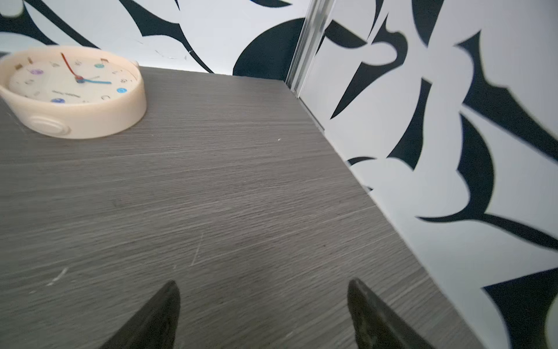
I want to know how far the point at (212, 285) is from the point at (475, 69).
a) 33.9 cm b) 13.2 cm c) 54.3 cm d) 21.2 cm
a
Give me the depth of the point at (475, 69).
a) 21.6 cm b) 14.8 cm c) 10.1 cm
a
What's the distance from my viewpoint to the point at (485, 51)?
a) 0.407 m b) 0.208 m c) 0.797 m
b
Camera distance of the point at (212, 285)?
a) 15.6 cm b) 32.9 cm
a
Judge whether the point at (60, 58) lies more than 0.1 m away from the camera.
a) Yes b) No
a
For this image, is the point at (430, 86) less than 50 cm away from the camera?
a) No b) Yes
b
